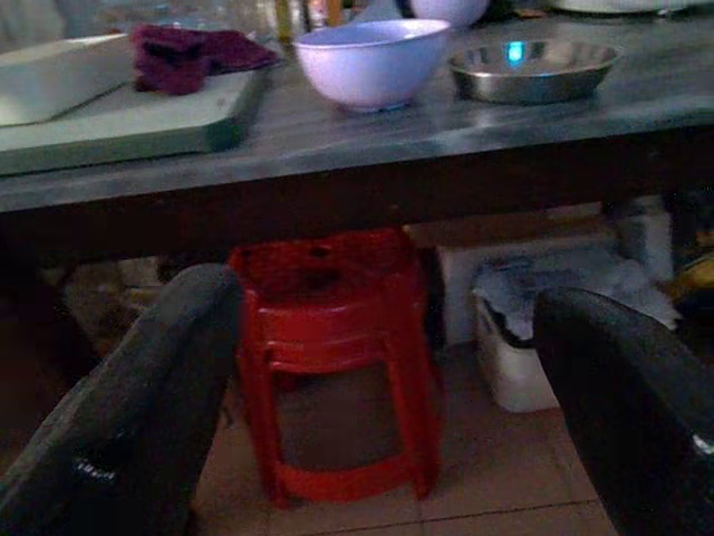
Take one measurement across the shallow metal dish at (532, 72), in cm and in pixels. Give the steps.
True size: about 12.8 cm
Edge pixels: (452, 72), (607, 72)
Size in the image = 607 - 452 = 155 px
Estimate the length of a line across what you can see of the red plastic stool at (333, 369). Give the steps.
True size: about 30.0 cm
Edge pixels: (243, 379), (431, 360)
Size in the image = sqrt((431 - 243)^2 + (379 - 360)^2) = 189 px
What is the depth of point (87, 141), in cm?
37.2
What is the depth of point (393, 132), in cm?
37.2
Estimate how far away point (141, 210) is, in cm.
36.8
